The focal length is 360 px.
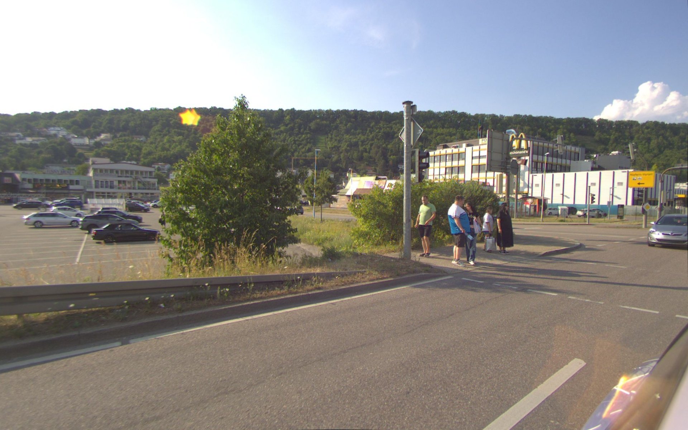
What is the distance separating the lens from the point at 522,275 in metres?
8.08

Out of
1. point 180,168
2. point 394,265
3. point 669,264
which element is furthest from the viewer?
point 669,264

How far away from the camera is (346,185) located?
78076 millimetres

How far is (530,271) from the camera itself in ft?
28.6

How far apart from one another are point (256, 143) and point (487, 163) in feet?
46.5

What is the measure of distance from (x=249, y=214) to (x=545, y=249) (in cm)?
984

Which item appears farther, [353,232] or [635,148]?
[635,148]

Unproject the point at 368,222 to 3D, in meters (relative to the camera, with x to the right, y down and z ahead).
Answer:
(1.01, 0.39, 12.52)

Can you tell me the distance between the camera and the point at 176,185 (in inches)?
362

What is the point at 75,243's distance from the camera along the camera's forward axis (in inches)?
933

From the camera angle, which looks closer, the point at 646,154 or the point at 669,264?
the point at 669,264

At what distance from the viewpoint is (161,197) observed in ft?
30.6

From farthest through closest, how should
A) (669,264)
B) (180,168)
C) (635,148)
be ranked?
1. (635,148)
2. (669,264)
3. (180,168)

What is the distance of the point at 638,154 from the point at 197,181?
30940 mm

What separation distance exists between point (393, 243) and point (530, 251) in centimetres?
456

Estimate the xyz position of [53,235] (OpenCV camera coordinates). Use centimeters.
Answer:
(-2266, 188, 2822)

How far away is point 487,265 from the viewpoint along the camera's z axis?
945cm

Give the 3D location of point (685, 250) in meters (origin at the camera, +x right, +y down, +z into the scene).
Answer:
(13.29, 1.46, 13.67)

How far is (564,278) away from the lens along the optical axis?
307 inches

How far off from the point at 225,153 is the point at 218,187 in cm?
95

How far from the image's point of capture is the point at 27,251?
20361mm

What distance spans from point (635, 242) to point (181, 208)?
1935cm

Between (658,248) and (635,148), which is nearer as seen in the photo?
(658,248)
